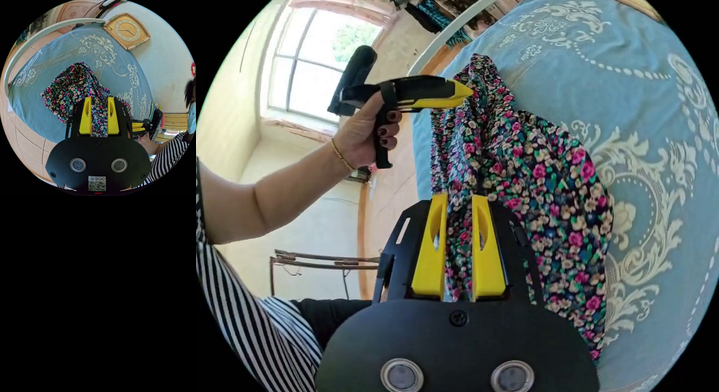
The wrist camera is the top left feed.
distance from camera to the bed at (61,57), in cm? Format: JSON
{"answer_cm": 22.3}
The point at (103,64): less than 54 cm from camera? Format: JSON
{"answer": true}
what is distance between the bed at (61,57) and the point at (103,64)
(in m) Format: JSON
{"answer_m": 0.289}
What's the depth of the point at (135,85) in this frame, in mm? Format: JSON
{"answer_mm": 607}
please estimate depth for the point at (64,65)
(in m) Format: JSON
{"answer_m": 0.240}
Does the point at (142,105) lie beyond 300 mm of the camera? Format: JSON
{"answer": true}
